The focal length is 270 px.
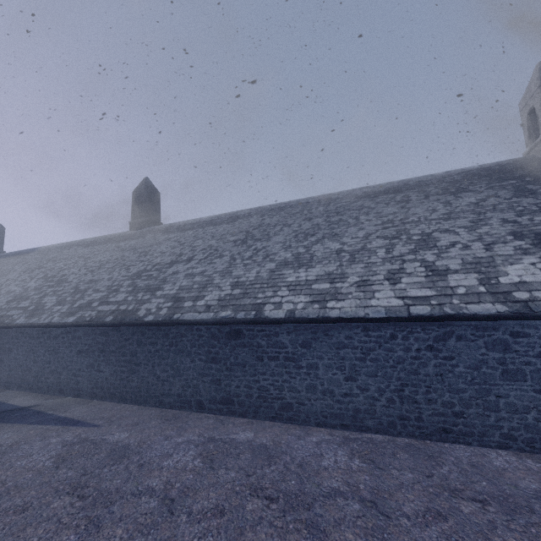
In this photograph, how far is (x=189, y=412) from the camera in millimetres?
8539

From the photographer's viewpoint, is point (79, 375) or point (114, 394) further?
point (79, 375)

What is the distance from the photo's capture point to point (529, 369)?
5.76 metres

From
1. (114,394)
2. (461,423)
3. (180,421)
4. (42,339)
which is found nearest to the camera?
(461,423)

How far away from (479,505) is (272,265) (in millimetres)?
7721

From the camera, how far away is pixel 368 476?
16.5ft

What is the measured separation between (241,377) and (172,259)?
24.7ft

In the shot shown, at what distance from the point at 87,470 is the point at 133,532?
7.96ft

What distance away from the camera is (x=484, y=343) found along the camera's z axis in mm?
6090

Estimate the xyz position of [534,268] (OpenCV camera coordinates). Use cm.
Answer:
(648, -5, 664)

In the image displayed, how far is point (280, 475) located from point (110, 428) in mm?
5268

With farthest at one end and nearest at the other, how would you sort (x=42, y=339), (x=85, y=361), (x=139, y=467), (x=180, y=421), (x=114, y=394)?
1. (x=42, y=339)
2. (x=85, y=361)
3. (x=114, y=394)
4. (x=180, y=421)
5. (x=139, y=467)

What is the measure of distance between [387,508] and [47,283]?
61.3 ft

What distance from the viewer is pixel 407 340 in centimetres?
666

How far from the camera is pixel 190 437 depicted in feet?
22.5

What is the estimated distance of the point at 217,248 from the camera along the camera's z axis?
42.2 feet

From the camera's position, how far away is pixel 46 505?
460 cm

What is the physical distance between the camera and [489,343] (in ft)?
19.9

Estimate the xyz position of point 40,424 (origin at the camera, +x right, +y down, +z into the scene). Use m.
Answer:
(-6.82, 4.58, 8.04)

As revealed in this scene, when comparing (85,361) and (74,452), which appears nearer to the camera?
(74,452)

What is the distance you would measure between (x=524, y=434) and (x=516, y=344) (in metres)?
1.83

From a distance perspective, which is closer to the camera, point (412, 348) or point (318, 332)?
point (412, 348)

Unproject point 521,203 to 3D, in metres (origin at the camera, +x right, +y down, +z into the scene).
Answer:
(8.27, -2.21, 8.89)
